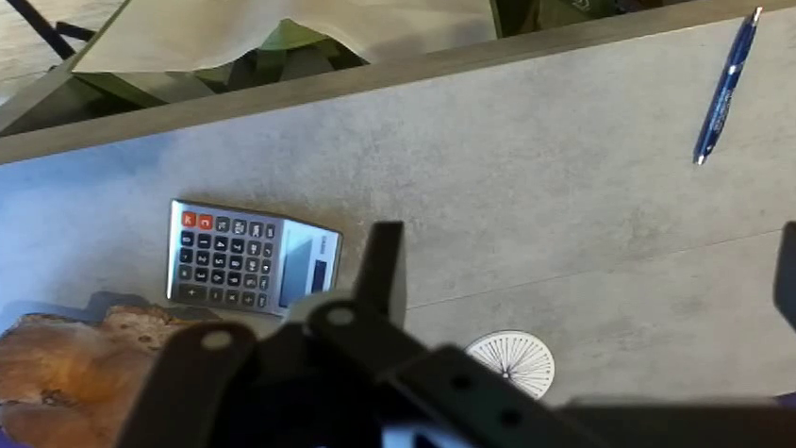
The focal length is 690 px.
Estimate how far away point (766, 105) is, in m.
0.620
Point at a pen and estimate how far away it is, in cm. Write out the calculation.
Pixel: (728, 85)
Edges: (699, 164), (756, 7)
Size in pixels = √((756 - 699)² + (164 - 7)²) = 167 px
Actual size ≈ 14.4 cm
Distance = focal length × actual size / size in pixels = 690 × 14.4 / 167 = 59.5 cm
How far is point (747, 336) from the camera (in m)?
0.737
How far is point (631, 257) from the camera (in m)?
0.678
